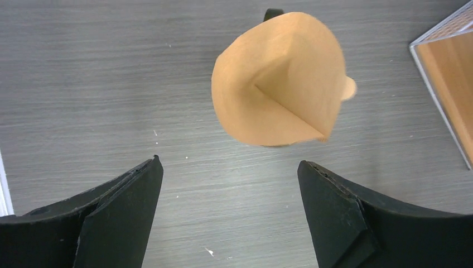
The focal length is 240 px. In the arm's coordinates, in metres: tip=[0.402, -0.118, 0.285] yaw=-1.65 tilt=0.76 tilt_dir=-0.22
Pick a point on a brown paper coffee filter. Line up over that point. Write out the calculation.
Brown paper coffee filter: at (283, 85)
Spot straight below the gripper: (214, 125)
Error right in the picture ≈ 0.061 m
Error up in the picture ≈ 0.055 m
Picture right, in the arm's axes = (cos(yaw), sin(yaw)) = (cos(-1.65), sin(-1.65)) = (-0.079, -0.997)
Picture up, in the arm's axes = (-sin(yaw), cos(yaw)) = (0.997, -0.079)
Move = error right × picture right + error up × picture up = 0.061 × (-0.079, -0.997) + 0.055 × (0.997, -0.079) = (0.050, -0.065) m
New position = tip + move = (0.402, -0.118) + (0.050, -0.065) = (0.452, -0.183) m
Length of the move = √(0.050² + (-0.065)²) = 0.082 m
Lined up before moving (within 0.02 m)? 0.082 ≥ 0.02, so no
